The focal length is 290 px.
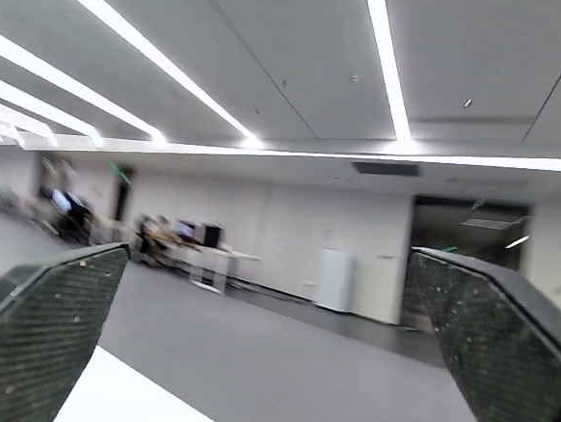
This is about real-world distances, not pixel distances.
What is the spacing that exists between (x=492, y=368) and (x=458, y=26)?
2.636m

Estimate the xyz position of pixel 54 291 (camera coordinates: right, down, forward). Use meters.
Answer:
(-0.055, 0.019, 0.068)

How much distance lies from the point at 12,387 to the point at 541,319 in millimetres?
115

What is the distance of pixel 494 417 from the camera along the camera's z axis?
70 millimetres

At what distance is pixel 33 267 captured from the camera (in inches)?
2.69

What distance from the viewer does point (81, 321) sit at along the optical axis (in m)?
0.076

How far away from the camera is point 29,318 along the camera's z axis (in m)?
0.063

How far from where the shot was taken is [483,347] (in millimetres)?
72

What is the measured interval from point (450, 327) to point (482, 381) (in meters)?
0.014

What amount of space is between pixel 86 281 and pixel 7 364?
0.024m

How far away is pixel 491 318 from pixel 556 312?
0.012 meters

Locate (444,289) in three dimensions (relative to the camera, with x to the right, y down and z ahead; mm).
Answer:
(47, 23, 84)

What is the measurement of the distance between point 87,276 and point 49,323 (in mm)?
14

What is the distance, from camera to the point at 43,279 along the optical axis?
0.066m

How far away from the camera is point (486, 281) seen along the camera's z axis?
7.2 centimetres

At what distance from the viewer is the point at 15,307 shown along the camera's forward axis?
0.197ft

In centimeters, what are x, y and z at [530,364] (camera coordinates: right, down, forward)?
(5.4, 3.3, 6.1)

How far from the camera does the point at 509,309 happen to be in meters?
0.066
